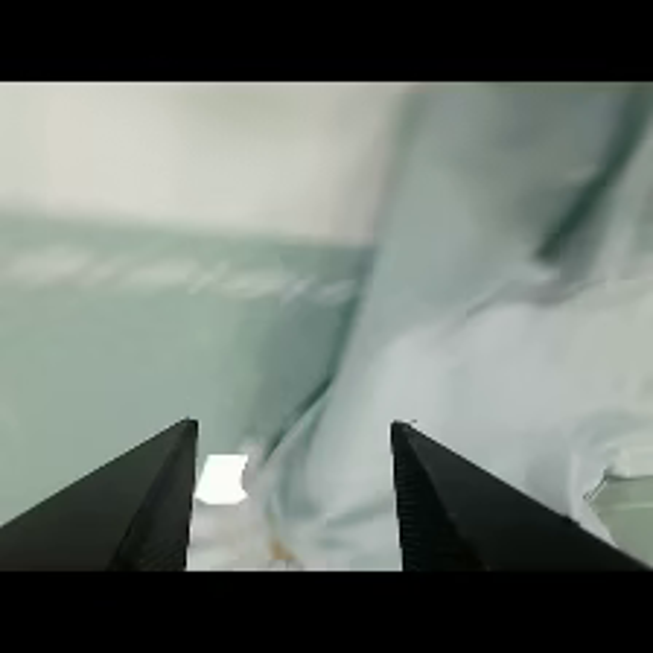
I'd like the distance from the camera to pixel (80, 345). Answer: Approx. 236mm
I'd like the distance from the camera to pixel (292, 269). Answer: Approx. 261mm
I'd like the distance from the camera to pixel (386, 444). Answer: Approx. 312mm
